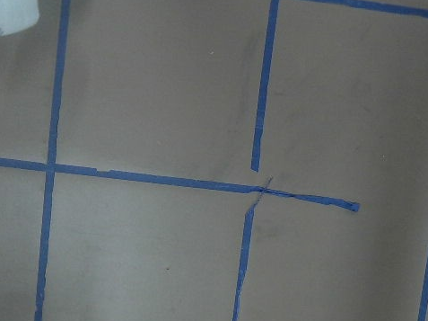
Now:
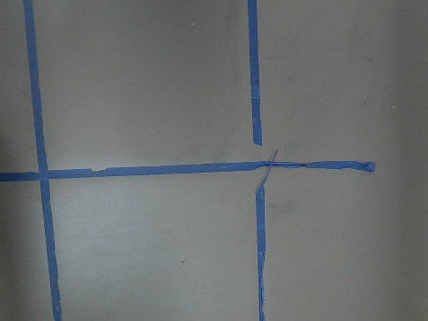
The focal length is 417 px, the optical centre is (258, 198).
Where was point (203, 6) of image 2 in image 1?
[224, 38]
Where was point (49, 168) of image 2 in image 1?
[57, 162]
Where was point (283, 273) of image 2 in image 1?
[260, 294]
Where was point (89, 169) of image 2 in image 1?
[94, 168]
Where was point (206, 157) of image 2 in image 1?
[205, 175]
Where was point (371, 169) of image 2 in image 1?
[355, 209]
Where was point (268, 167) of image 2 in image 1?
[261, 193]
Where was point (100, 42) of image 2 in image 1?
[125, 55]
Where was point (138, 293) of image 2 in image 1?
[120, 292]
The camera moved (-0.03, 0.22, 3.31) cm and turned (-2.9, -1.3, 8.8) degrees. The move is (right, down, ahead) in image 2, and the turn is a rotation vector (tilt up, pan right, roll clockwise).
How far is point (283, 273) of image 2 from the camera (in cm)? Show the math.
Same point in image 1: (260, 294)
Lens distortion: small
Corrected for the turn = (260, 294) rotated by (2.9, 1.3, -8.8) degrees = (282, 270)
Parallax in y = 270 - 273 = -3 px, too small to triangulate
Estimated depth ≈ 49.7 cm
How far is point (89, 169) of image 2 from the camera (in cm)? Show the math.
Same point in image 1: (94, 168)
Lens distortion: small
Corrected for the turn = (94, 168) rotated by (2.9, 1.3, -8.8) degrees = (100, 172)
Parallax in x = 100 - 89 = 11 px
Pixels from centre = 100 - 258 = -158 px
Depth = (focal length · move right - pixels from centre · move ahead) / parallax = (417 · (-0.03) - (-158) · 3.31) / 11 = (-12.51 - (-522.98)) / 11 = 510.47 / 11 = 46.4 cm
